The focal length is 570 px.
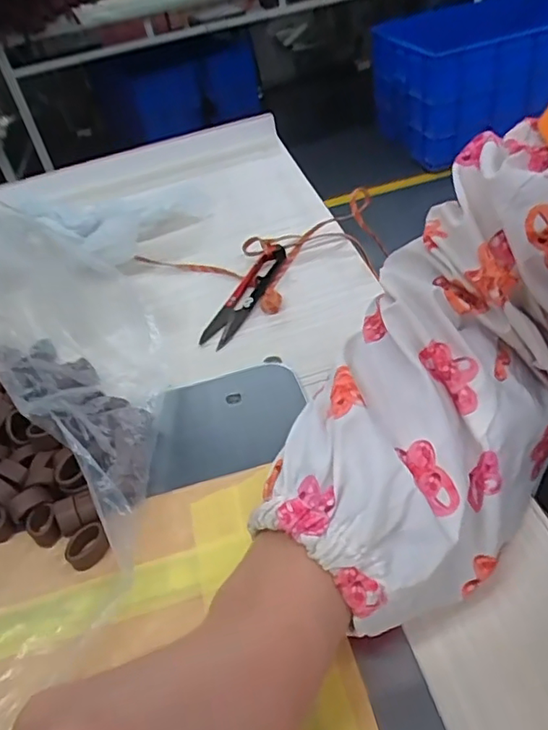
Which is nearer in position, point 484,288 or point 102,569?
point 484,288

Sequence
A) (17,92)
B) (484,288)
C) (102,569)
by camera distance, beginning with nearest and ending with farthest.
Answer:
(484,288), (102,569), (17,92)

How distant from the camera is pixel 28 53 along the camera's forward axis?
6.859 ft

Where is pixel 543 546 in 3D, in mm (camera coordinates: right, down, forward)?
(115, 77, 242)

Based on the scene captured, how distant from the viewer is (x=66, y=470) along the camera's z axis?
28.5cm

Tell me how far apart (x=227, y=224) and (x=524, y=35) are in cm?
233.4

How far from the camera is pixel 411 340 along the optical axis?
235 millimetres

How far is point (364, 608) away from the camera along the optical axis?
189 millimetres

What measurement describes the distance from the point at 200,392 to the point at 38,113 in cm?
250.9

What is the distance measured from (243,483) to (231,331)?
0.127 m

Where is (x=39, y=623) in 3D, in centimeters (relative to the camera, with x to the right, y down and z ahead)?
(-10.3, 11.3, 24.8)

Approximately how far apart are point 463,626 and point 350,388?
10.3cm

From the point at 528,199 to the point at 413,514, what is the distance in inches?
4.71

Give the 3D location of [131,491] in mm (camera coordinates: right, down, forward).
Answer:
(-69, 62, 276)

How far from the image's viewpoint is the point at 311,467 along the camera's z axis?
0.210m

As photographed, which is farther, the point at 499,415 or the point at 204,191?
the point at 204,191

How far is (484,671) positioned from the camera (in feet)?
0.686

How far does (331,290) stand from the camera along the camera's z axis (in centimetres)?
40.0

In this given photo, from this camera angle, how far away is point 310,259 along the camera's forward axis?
432 mm

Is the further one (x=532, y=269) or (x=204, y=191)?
(x=204, y=191)

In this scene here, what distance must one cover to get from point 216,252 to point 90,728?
364 millimetres

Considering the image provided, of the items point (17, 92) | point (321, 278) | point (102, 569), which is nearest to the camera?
point (102, 569)

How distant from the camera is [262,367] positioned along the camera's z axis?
35.1cm
